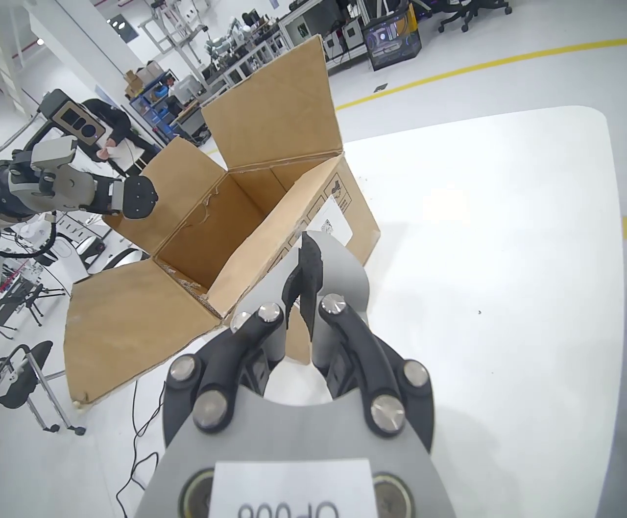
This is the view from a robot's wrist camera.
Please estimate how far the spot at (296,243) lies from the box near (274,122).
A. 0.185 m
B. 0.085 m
A
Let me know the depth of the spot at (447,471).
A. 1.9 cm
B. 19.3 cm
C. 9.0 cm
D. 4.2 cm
B
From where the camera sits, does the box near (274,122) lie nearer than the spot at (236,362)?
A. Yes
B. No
B
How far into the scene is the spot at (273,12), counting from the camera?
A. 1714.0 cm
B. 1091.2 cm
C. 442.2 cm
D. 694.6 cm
C
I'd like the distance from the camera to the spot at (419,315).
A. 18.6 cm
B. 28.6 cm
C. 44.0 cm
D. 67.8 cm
B
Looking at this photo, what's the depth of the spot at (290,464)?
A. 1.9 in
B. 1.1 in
A
